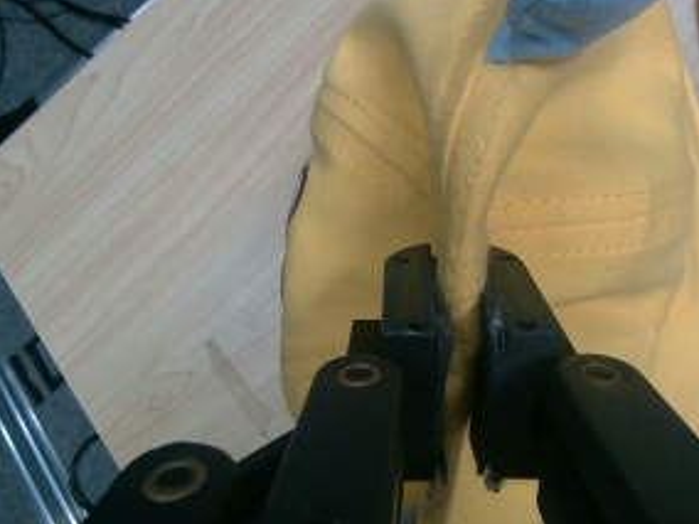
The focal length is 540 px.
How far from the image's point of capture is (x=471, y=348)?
9.0 cm

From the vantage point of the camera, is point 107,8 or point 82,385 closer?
point 82,385

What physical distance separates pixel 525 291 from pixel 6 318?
123.4 centimetres

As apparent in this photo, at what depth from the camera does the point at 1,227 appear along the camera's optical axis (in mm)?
345

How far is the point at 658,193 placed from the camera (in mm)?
125

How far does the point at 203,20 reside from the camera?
326mm

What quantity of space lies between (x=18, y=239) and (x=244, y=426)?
18.5 cm

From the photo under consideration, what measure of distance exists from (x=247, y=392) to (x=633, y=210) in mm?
213

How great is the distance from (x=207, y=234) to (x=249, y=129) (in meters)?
0.063

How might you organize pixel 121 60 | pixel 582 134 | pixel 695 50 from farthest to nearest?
pixel 121 60 > pixel 695 50 > pixel 582 134

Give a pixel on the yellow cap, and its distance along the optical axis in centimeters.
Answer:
[518,188], 12.1 centimeters

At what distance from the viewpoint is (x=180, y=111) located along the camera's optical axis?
320mm

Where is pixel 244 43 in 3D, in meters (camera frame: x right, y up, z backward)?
(-0.059, 0.125, -0.315)

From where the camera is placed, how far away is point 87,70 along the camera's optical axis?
0.345 meters

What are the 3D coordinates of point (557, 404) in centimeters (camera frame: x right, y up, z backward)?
(2.8, -1.9, -6.9)

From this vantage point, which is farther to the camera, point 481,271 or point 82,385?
point 82,385

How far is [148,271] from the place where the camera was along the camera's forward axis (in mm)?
308

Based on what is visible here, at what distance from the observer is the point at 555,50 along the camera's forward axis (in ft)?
0.295
